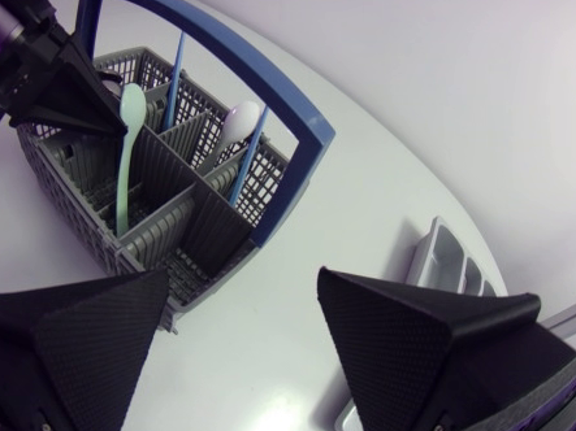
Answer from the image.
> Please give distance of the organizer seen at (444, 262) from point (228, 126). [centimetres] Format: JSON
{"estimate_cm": 42.9}
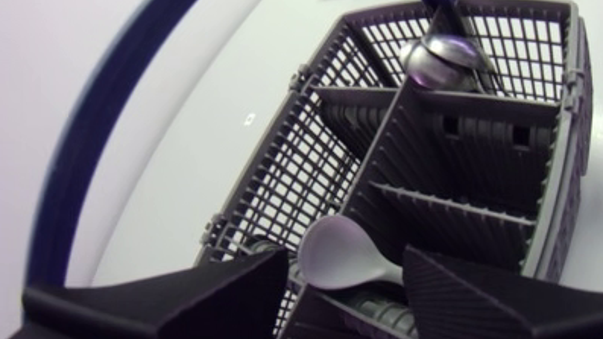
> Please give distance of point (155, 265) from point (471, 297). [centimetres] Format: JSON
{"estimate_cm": 45.4}
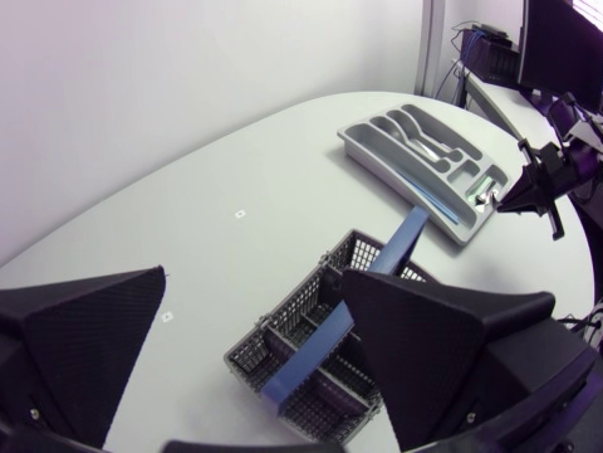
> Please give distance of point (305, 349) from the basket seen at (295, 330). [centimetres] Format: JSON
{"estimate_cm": 21.0}
